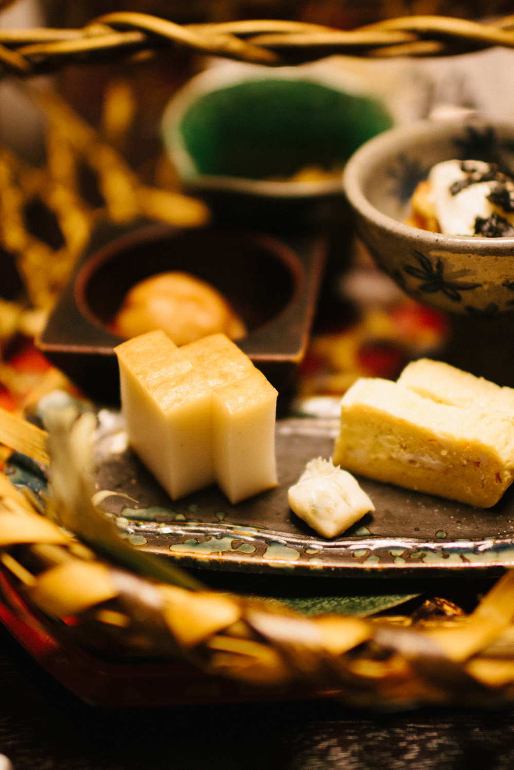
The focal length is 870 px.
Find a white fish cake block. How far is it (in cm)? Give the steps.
Location: (167, 412)
Endpoints: (143, 334), (190, 491)
Size in pixels = √((190 − 143)² + (491 − 334)²) = 164 px
Real size ≈ 4.2 cm
Depth = focal length × real size / size in pixels = 870 × 4.2 / 164 = 22.3 cm
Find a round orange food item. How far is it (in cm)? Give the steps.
Location: (177, 309)
Endpoints: (121, 306), (241, 320)
Size in pixels = √((241 − 121)² + (320 − 306)²) = 121 px
Real size ≈ 3.8 cm
Depth = focal length × real size / size in pixels = 870 × 3.8 / 121 = 27.3 cm
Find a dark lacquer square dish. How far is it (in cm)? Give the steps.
Location: (206, 255)
Endpoints: (51, 315), (321, 274)
Size in pixels = √((321 − 51)² + (315 − 274)²) = 273 px
Real size ≈ 9.0 cm
Depth = focal length × real size / size in pixels = 870 × 9.0 / 273 = 28.7 cm
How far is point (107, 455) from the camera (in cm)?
24.4
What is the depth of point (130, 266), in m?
0.290
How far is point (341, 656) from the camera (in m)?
0.177
